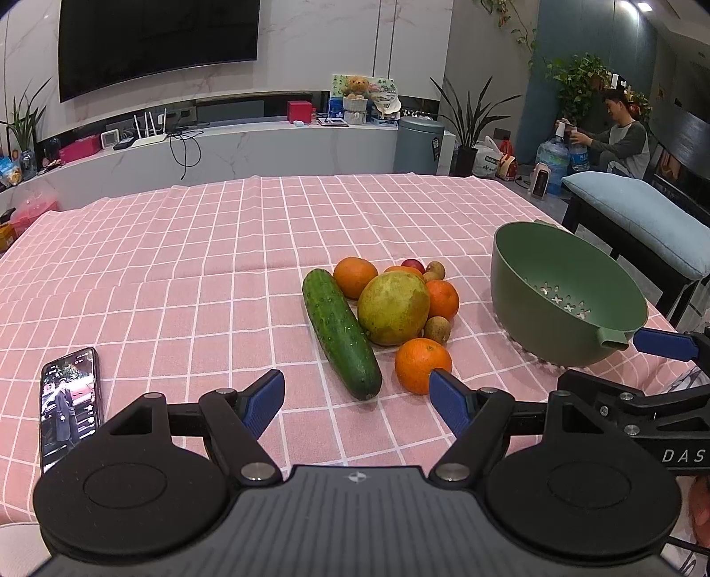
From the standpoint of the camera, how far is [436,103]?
71.38 inches

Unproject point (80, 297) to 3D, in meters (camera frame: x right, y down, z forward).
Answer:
(-0.332, 0.002, 0.294)

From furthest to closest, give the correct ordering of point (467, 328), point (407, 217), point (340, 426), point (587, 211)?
point (587, 211) → point (407, 217) → point (467, 328) → point (340, 426)

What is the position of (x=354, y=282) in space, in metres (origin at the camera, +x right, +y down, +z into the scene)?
(-0.003, -0.013, 0.315)

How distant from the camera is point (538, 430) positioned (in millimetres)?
85

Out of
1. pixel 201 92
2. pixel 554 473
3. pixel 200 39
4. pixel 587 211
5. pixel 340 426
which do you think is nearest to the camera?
pixel 554 473

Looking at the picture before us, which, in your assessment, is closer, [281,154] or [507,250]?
[507,250]

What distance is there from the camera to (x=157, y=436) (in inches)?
2.58

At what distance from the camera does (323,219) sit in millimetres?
475

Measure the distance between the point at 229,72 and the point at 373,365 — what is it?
1.853m

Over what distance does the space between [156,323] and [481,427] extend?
310 mm

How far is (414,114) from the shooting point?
177.6 centimetres

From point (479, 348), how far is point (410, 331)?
0.079m

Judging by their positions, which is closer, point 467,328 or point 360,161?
point 467,328

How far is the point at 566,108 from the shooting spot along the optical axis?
5.980 ft

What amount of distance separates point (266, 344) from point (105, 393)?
15.7 centimetres

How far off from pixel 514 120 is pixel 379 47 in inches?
44.53

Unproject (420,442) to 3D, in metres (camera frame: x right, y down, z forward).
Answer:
(0.045, 0.105, 0.217)

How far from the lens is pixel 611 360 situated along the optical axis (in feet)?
0.936

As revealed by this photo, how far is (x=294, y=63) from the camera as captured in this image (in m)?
1.471

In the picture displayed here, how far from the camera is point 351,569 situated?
3.6cm

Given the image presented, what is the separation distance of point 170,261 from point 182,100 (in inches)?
64.58
